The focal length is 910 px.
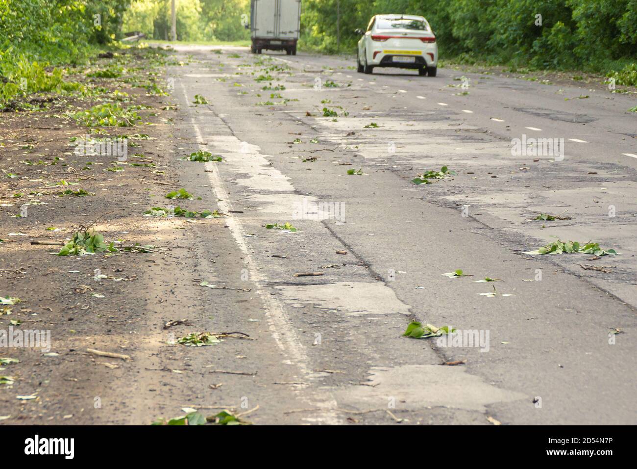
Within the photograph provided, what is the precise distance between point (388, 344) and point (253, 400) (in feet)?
3.63

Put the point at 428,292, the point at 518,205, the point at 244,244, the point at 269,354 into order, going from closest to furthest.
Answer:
the point at 269,354, the point at 428,292, the point at 244,244, the point at 518,205

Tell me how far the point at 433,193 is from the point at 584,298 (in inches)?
163

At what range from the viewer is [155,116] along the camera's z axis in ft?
59.6

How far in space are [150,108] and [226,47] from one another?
2074 inches

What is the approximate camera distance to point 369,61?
31.3m

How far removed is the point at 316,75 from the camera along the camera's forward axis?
3212 cm

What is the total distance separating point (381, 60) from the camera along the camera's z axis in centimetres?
3080

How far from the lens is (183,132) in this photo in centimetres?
1570

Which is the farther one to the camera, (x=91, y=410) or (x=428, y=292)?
(x=428, y=292)

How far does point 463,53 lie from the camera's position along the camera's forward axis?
46.1 metres

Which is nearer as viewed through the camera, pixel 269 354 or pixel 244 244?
pixel 269 354

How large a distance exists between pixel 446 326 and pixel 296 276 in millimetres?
1536

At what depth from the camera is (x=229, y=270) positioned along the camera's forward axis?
680cm

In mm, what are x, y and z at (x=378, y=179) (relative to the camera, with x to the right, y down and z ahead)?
(726, -667, 11062)

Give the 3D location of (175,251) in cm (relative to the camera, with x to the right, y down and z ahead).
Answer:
(-114, 14, 732)

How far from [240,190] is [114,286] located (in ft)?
13.0

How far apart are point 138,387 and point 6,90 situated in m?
16.6

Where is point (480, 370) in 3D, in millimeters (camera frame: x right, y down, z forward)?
(858, 721, 4848)

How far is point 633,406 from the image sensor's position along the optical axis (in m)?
4.32

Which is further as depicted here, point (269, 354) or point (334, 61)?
point (334, 61)

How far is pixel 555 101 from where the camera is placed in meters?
21.1
